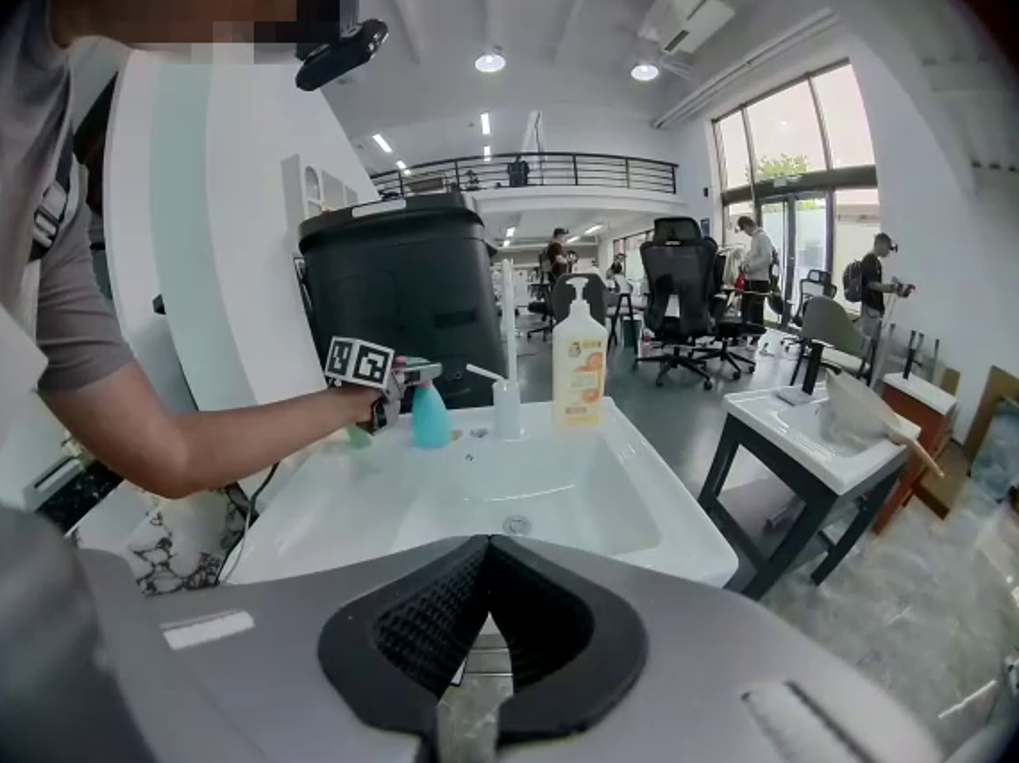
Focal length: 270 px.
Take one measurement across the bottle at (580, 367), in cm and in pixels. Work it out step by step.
Real size ≈ 29.6 cm
Opposite edges: (580, 277), (580, 426)
Size in pixels = 426 − 277 = 149 px
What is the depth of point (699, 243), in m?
1.356
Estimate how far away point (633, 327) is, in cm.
268.0
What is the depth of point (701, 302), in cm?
155.7
